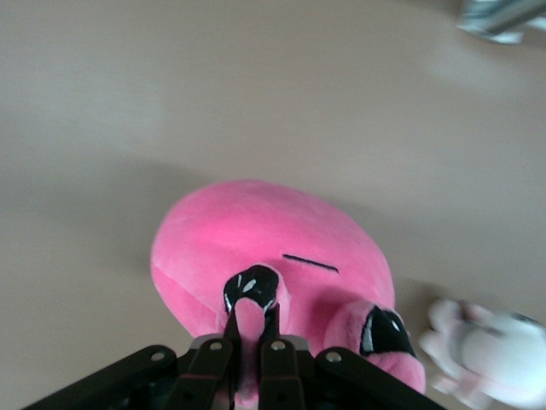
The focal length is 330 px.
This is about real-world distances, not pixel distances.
Query: Tell me how far it is between the spot at pixel (207, 28) and the spot at pixel (91, 36). Use a full sentence.
Result: The spot at pixel (91, 36) lies at a distance from the spot at pixel (207, 28) of about 14.5 centimeters.
Query: What distance is the spot at pixel (89, 22) from the camera at? Use a full sentence.
Result: The range from the camera to the spot at pixel (89, 22) is 40.9 centimeters.
Query: From this vantage point, how far off is the spot at pixel (318, 320)? Use a full sentence.
Result: The spot at pixel (318, 320) is at a depth of 19.3 centimeters.
